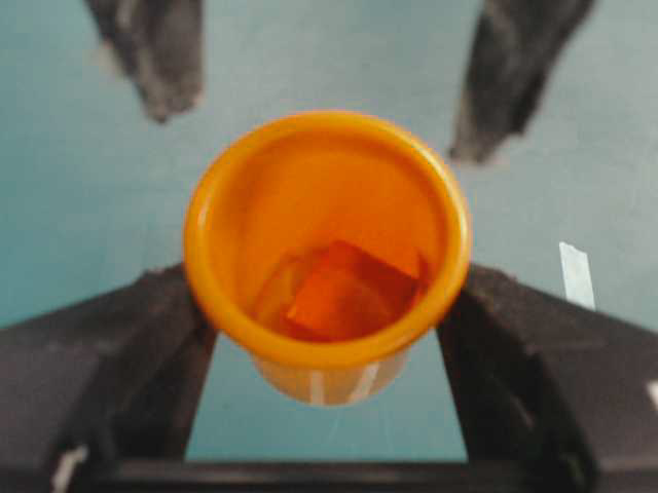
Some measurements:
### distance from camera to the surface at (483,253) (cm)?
26.5 cm

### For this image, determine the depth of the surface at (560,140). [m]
0.291 m

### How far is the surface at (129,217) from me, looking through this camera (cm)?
28.1 cm

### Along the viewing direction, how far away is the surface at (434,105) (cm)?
30.3 cm

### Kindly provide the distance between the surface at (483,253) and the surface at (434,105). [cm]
7.9 cm

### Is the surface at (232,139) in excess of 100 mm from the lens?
yes

